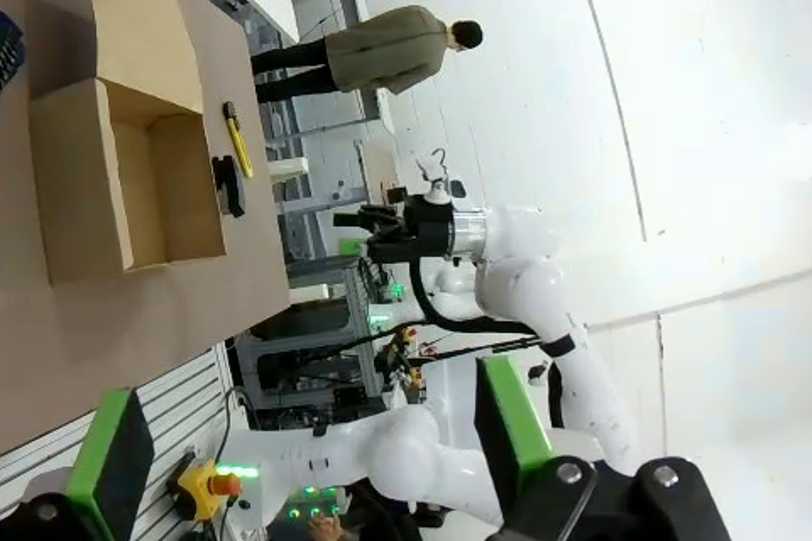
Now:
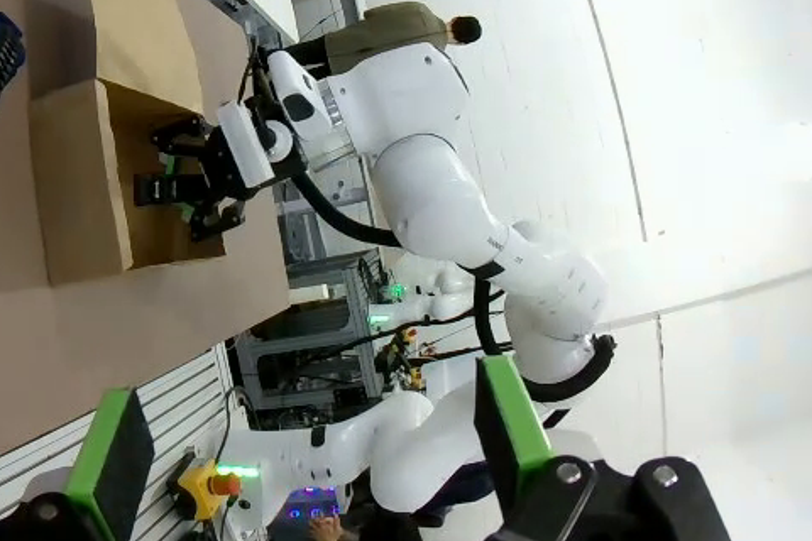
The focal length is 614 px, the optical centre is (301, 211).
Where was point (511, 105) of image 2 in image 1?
[511, 105]
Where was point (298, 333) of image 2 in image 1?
[298, 333]
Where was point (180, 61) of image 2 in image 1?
[180, 61]
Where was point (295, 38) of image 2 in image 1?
[295, 37]
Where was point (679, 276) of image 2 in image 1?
[678, 276]
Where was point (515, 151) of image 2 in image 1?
[514, 151]
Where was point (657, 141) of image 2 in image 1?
[657, 141]
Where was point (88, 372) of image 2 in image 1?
[88, 372]
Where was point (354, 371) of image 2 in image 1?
[354, 370]
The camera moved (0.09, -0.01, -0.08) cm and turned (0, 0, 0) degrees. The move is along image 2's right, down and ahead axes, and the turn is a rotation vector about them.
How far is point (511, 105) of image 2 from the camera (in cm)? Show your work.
Same point in image 1: (511, 105)
Lens distortion: too large to triangulate
Depth by eye ≈ 394.3 cm
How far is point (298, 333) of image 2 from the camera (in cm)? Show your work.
Same point in image 1: (298, 333)
Lens distortion: small
Without the rotation = (298, 333) rotated by (0, 0, 0) degrees = (298, 333)
Disparity in x = 298 - 298 = 0 px, too small to triangulate
Depth by eye ≈ 272.4 cm
